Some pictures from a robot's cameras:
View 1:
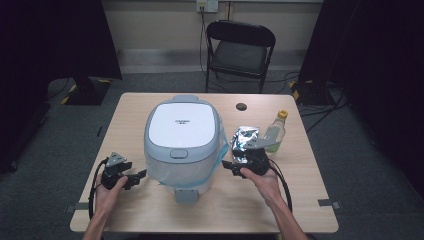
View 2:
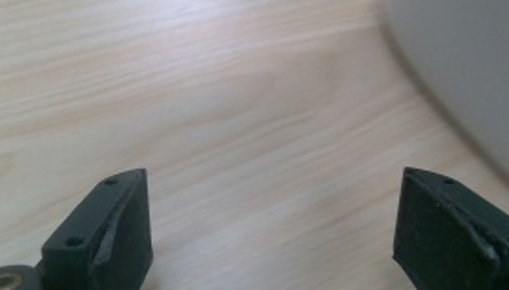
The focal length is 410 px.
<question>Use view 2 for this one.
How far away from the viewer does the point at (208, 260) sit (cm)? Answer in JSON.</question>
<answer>{"result_cm": 13.6}</answer>
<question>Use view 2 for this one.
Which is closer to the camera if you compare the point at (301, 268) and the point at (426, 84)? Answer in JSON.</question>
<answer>{"result": "point at (301, 268)"}</answer>
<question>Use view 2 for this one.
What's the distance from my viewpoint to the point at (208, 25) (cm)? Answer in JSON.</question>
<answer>{"result_cm": 20.2}</answer>
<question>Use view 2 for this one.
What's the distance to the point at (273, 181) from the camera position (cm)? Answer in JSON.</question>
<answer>{"result_cm": 15.8}</answer>
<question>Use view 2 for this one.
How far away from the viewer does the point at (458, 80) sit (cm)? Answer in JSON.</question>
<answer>{"result_cm": 18.2}</answer>
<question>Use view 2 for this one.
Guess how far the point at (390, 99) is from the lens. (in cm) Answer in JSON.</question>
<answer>{"result_cm": 19.2}</answer>
